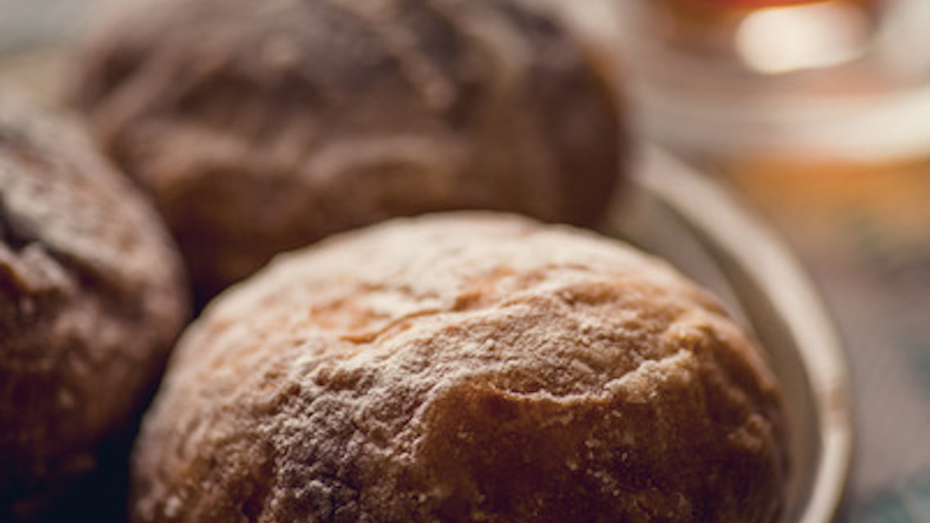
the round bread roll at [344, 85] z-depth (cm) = 30.8
